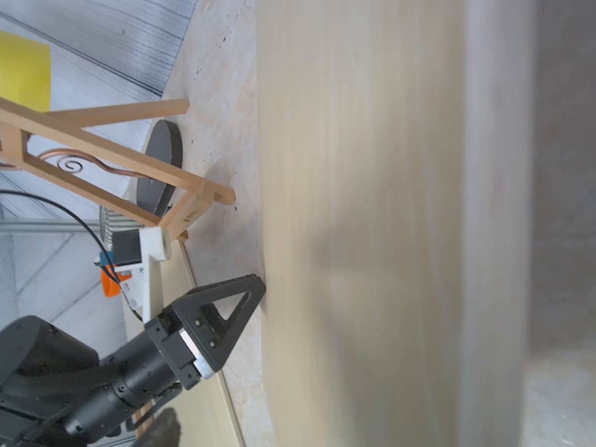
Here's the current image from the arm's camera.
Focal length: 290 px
Give me the range from the camera to the spot at pixel (148, 52).
A. 269 millimetres
B. 939 millimetres
C. 503 millimetres
C
how far away is the spot at pixel (537, 51) from the camera in this shot
A. 166 millimetres
B. 56 millimetres
C. 286 millimetres
D. 96 millimetres
A
How much distance lies between the spot at pixel (571, 65) and the spot at pixel (226, 376), point to point?
A. 240 millimetres
B. 133 millimetres
C. 787 millimetres
D. 435 millimetres
D
which is nearer, the spot at pixel (571, 65) or the spot at pixel (199, 16)
A. the spot at pixel (199, 16)
B. the spot at pixel (571, 65)
B
Depth estimate for the spot at pixel (586, 393), please.
A. 77 millimetres
B. 22 millimetres
C. 41 millimetres
D. 145 millimetres
D
Calculate the distance from the spot at pixel (586, 393) to the spot at pixel (199, 16).
A. 168 millimetres
B. 299 millimetres
C. 533 millimetres
C
Find the distance between the spot at pixel (226, 376) and the camera.
A. 205 millimetres
B. 394 millimetres
B
